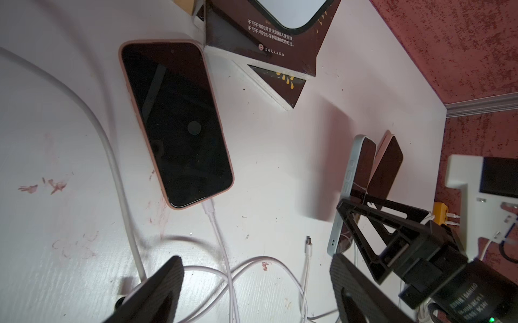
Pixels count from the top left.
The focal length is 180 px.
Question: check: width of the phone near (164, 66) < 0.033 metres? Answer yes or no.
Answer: No.

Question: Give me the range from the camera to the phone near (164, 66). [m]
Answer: 0.170

